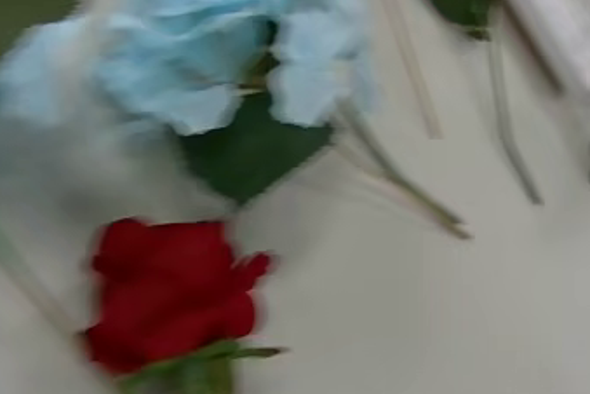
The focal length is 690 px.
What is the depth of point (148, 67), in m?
0.341
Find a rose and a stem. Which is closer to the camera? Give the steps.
Rose: pixel (152, 290), depth ≈ 28.7 cm
Stem: pixel (456, 225), depth ≈ 54.0 cm
Comparison: 28.7 < 54.0
Closer: rose
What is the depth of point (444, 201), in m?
0.543
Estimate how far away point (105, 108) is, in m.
0.372
